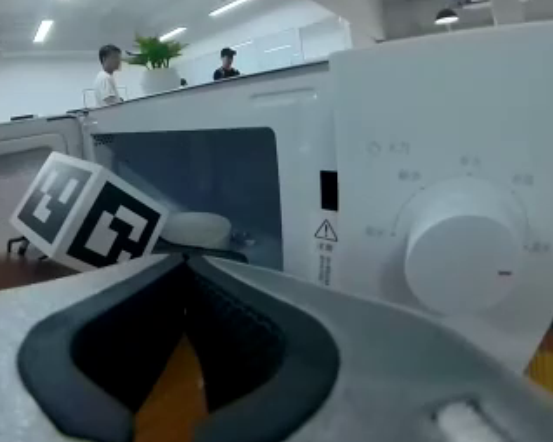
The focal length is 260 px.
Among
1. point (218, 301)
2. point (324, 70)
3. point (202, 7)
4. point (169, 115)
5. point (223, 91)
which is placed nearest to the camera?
point (218, 301)

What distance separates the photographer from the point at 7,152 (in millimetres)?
202

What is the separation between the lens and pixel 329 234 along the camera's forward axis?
16.2 cm

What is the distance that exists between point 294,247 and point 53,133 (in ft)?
1.051

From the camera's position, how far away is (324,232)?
0.537 ft

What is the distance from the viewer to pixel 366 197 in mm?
110

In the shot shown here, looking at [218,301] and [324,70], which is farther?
[324,70]

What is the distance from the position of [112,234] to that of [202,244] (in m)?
0.144

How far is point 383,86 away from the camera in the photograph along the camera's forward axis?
87 millimetres

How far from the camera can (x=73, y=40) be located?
10.574ft

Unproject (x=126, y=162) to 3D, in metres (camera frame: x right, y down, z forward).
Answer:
(-0.226, -0.079, 0.350)

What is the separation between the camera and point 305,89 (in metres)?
0.130

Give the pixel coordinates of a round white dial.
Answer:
[468,251]

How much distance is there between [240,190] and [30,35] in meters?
5.879

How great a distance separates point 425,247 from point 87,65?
625.9cm

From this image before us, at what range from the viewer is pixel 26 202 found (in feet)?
0.421

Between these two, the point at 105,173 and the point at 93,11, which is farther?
the point at 93,11

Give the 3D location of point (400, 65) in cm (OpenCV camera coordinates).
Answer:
(4.6, -4.9, 8.1)
